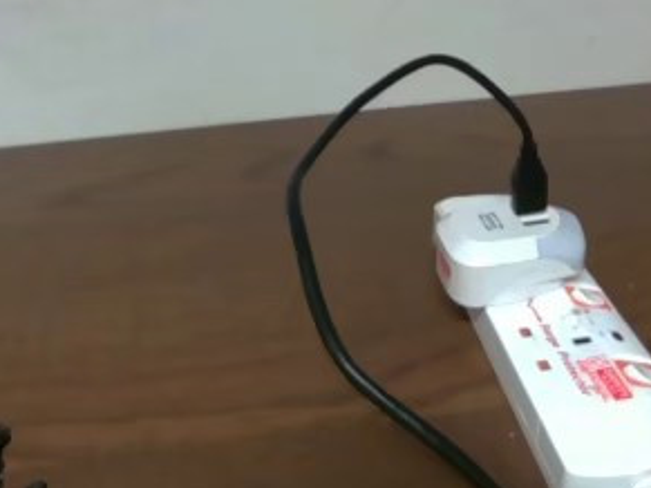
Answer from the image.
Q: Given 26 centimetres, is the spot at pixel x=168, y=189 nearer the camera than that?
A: no
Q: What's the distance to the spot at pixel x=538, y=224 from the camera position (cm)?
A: Approximately 34.8 centimetres.
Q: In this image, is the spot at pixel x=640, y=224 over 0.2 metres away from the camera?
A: yes
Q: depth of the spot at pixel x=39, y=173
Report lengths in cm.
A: Around 57.2 centimetres.
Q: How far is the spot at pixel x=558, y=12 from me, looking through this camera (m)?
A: Roughly 0.606 metres from the viewpoint.
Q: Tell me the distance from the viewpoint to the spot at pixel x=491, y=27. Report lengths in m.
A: It's 0.607 metres away.
